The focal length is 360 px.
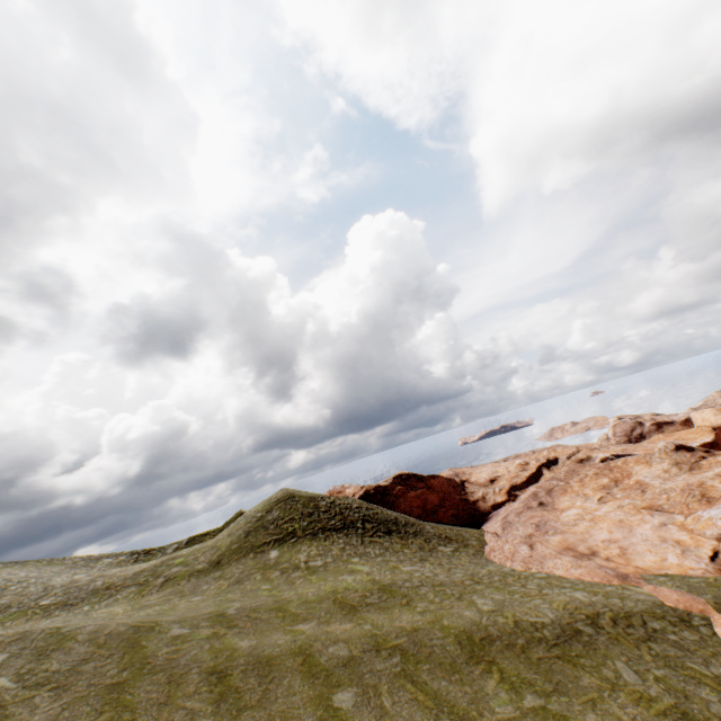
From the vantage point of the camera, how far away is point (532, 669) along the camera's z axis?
13297 millimetres

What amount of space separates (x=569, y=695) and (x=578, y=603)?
727cm

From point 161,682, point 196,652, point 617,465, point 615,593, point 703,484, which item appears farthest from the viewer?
point 617,465

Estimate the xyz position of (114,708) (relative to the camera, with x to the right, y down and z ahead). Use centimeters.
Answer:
(-782, 1103, 1145)

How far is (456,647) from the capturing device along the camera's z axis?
14.6m

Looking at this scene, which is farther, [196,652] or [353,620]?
[353,620]

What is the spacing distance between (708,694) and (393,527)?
26.0m

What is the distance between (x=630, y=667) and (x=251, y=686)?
1378 centimetres

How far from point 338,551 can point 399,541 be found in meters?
6.17

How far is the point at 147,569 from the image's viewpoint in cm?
3253

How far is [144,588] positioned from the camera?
29.5 m

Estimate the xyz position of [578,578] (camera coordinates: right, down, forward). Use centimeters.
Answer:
(1361, 1361, 2252)

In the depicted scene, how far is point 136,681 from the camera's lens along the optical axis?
1270 cm

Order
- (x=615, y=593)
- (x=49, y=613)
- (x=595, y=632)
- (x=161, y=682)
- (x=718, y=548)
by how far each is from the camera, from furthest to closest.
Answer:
(x=49, y=613)
(x=718, y=548)
(x=615, y=593)
(x=595, y=632)
(x=161, y=682)

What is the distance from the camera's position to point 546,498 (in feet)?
140

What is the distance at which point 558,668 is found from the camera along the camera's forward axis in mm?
13328

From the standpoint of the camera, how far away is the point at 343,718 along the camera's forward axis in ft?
36.4

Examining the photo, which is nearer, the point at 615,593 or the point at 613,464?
the point at 615,593

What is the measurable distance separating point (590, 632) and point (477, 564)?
13.8 meters

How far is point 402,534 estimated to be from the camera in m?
35.0

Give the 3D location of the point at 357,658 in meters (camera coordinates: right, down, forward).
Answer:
(-0.11, 11.58, 14.02)

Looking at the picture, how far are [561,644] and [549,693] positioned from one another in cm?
324

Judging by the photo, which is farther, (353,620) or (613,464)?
(613,464)
